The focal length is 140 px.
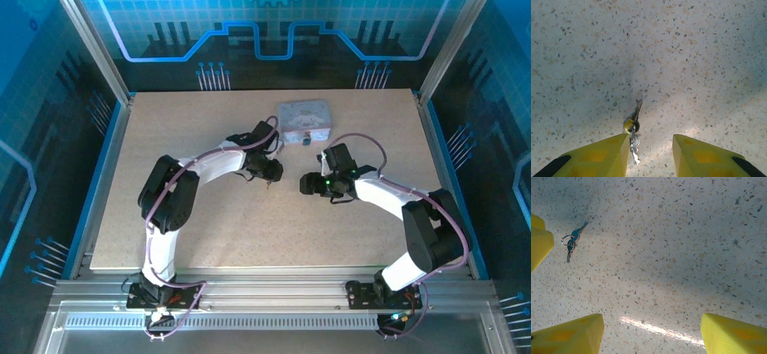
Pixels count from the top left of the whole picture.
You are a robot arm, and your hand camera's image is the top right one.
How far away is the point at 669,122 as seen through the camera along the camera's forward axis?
135 millimetres

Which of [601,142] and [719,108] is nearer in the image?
[601,142]

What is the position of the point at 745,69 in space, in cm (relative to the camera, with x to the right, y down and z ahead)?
(10.0, -2.0, 14.8)

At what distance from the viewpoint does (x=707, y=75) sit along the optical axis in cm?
13.9

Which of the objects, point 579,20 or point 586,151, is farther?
point 579,20

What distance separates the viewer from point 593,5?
0.372 ft

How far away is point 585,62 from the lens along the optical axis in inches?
4.56

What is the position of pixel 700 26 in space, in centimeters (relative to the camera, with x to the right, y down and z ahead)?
(4.8, -5.8, 13.3)

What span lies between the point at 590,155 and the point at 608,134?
0.185ft

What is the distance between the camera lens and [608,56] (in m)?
0.12

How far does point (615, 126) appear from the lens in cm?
12.5

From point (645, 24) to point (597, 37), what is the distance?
0.134 ft

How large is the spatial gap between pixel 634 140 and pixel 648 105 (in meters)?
0.03

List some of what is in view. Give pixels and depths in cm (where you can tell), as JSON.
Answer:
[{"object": "small ring", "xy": [631, 126]}, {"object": "key", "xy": [637, 111], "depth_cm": 12.8}]

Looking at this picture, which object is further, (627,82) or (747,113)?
(747,113)

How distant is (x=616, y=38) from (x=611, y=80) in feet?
0.11

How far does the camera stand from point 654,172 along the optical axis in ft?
0.45

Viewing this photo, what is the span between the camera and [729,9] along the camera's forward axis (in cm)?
13.8
